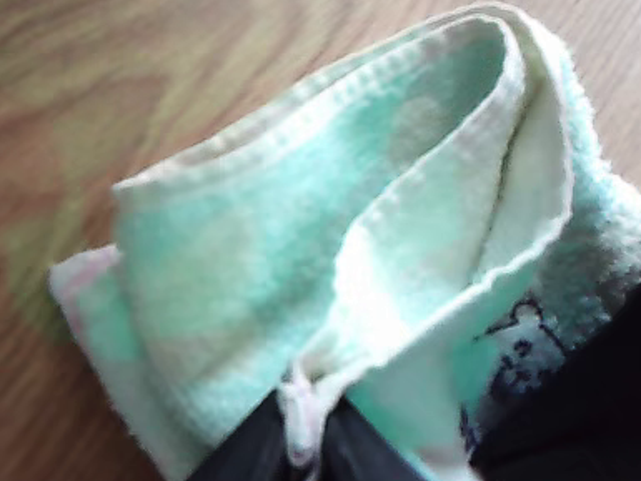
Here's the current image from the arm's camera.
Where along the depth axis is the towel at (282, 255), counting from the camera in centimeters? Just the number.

14.5

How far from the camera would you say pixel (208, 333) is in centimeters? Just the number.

14.3

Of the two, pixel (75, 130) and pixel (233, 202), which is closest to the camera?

pixel (233, 202)

